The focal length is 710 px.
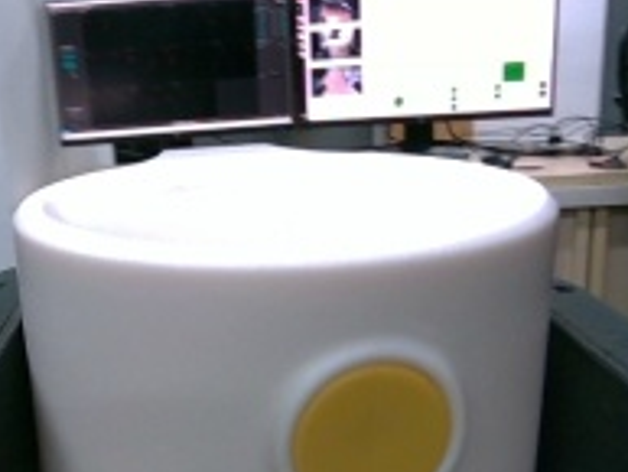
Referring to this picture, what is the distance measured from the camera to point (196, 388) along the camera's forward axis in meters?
0.061

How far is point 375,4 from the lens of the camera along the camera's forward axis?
1736mm

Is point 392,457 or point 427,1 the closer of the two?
point 392,457

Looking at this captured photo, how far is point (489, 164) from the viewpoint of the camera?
5.318ft

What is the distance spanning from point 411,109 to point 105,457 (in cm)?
177.5

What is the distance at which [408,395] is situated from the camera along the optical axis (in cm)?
6.4

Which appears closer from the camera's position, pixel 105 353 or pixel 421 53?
pixel 105 353

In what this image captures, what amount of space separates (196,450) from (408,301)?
0.075 ft

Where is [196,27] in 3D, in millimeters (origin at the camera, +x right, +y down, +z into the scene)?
(-291, -512, 1738)

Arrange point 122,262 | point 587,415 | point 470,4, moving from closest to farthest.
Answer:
point 122,262
point 587,415
point 470,4

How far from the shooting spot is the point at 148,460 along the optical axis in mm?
64

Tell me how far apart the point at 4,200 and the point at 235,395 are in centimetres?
151.6

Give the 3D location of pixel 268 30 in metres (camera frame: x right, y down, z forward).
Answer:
(-0.116, -0.501, 1.754)

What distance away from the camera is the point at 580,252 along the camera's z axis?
1498 mm

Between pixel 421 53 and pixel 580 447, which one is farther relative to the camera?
pixel 421 53

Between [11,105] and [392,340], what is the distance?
5.147 ft

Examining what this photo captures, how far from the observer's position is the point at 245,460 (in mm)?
62

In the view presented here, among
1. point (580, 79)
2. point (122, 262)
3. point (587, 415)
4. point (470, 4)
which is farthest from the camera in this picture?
point (580, 79)

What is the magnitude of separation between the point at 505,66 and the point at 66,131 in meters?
1.081

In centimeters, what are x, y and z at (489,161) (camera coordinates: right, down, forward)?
(37.9, -16.3, 164.4)

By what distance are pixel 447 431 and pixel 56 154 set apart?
1.811 metres

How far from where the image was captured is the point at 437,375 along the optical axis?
0.065 meters

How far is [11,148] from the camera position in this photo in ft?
4.768
